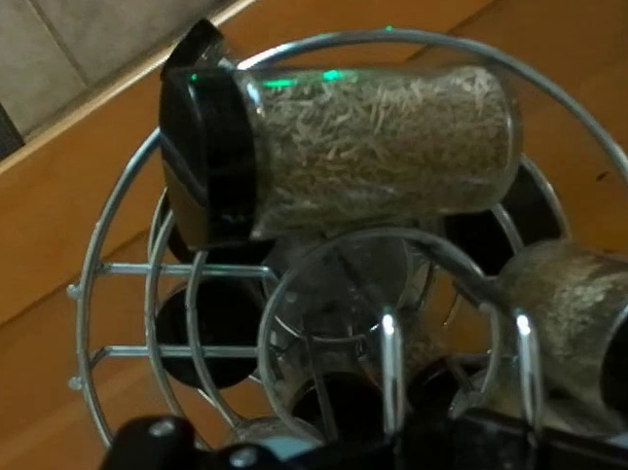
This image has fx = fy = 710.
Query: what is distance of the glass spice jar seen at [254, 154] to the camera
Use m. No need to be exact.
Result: approximately 0.17 metres
